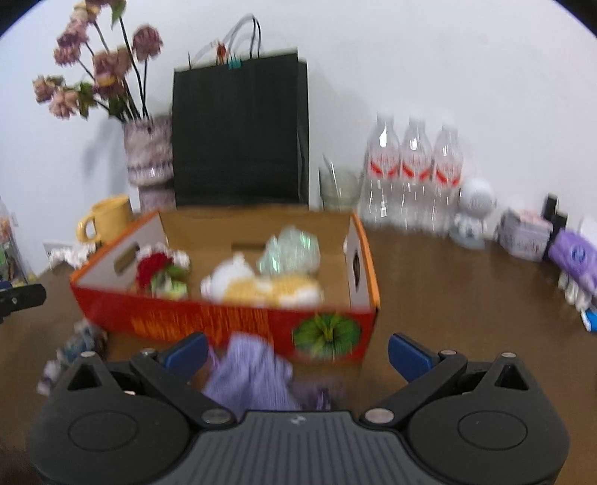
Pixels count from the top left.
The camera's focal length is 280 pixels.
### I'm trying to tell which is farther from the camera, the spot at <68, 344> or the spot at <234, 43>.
The spot at <234, 43>

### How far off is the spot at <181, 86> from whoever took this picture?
0.398 metres

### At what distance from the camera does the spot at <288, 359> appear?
0.249 metres

